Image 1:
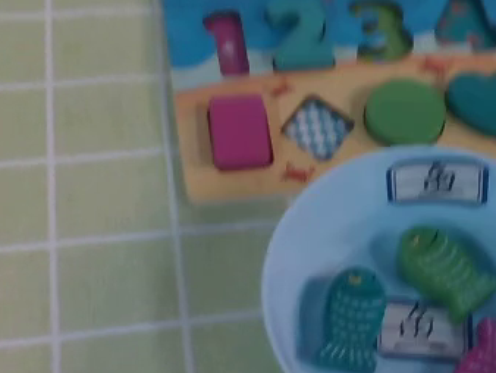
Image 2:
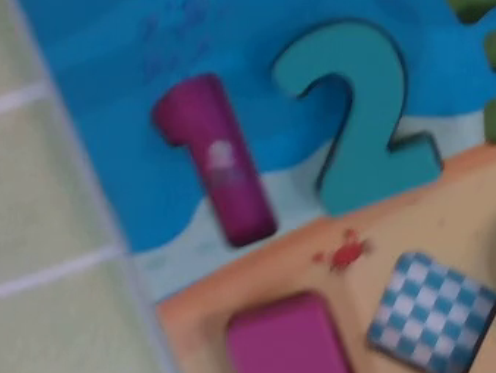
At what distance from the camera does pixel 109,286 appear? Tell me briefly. Measured from the camera, pixel 109,286 is 216 millimetres away.
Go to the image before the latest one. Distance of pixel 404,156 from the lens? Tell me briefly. In camera coordinates, pixel 404,156 has a depth of 323 millimetres.
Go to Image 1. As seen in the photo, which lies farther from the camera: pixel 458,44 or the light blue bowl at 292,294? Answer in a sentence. Looking at pixel 458,44 and the light blue bowl at 292,294, the one further back is pixel 458,44.
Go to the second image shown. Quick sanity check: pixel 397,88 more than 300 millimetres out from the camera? no
